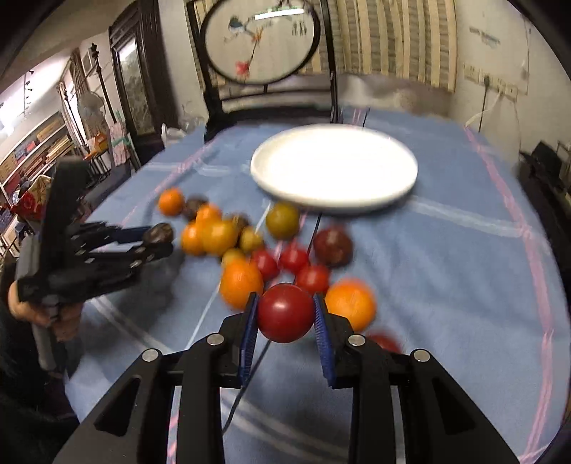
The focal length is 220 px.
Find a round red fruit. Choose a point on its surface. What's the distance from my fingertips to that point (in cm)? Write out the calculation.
Where the fingertips would meet: at (288, 303), depth: about 12.9 cm
Round red fruit: at (286, 312), depth: about 10.2 cm
Ahead = object depth - fingertip depth = 10.2 - 12.9 = -2.7 cm
Right of the fingertips: about -0.1 cm
Down from the fingertips: about -0.3 cm
Total distance = sqrt(ahead^2 + right^2 + down^2) = sqrt((-2.7)^2 + (-0.1)^2 + (-0.3)^2) = 2.7 cm
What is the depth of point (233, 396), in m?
0.135
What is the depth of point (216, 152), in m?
0.440
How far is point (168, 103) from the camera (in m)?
1.216
